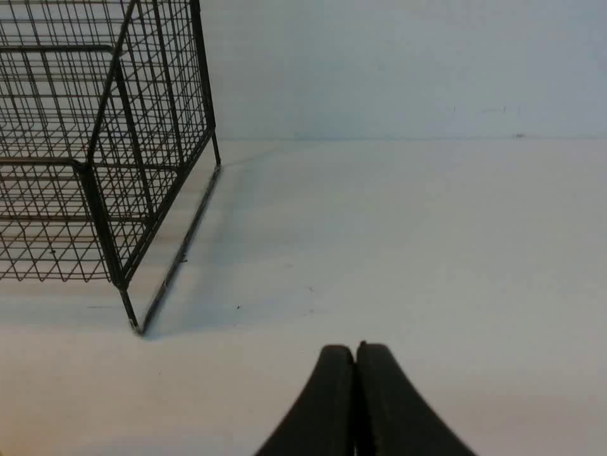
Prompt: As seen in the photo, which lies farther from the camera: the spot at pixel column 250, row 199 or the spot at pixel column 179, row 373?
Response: The spot at pixel column 250, row 199

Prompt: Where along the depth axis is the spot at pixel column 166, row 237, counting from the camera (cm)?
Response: 45.2 cm

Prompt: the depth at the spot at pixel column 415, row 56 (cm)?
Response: 54.5 cm

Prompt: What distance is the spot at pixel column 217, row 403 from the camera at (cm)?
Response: 31.0 cm

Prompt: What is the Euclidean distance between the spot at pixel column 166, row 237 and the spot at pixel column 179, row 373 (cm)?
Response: 14.8 cm

